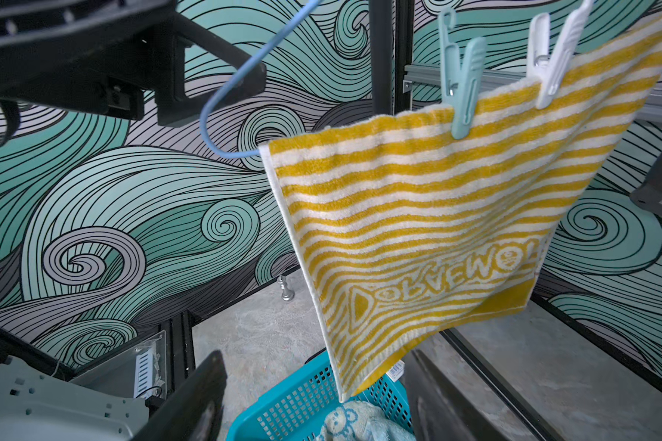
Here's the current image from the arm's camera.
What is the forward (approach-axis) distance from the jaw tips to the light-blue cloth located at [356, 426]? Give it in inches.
6.4
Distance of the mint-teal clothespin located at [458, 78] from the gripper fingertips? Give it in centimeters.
18.0
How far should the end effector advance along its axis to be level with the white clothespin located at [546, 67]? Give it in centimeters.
14.1
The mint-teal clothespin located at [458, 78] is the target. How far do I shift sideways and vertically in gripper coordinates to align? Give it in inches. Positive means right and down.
[3.7, -3.6]
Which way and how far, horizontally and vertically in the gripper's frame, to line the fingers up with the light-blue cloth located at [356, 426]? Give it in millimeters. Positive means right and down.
[73, 367]
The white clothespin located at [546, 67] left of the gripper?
no
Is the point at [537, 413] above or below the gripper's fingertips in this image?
below
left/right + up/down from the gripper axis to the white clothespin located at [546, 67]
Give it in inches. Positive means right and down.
[6.4, -3.9]
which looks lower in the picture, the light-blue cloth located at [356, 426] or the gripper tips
the light-blue cloth located at [356, 426]
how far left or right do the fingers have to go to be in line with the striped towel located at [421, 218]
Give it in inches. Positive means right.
3.5
